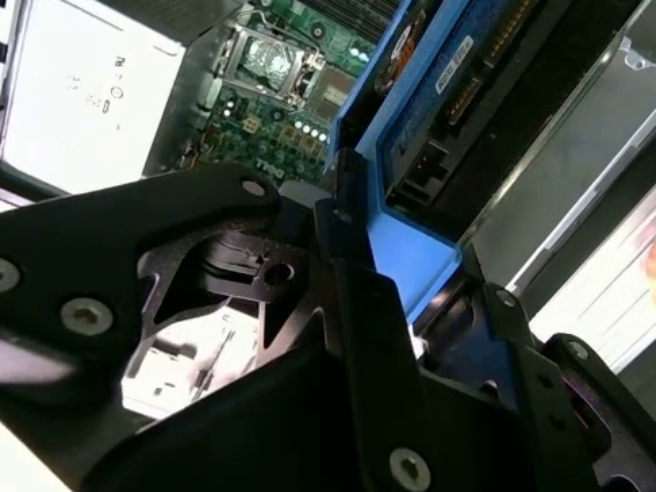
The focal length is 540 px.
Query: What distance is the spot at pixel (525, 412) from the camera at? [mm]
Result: 85 mm.
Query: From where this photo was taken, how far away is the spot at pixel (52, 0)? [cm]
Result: 27.4 cm.
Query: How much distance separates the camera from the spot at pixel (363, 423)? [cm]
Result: 6.8 cm.
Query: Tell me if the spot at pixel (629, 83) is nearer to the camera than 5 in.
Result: No.
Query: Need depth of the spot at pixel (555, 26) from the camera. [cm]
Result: 11.1 cm.
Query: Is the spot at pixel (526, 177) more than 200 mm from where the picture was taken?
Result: Yes.
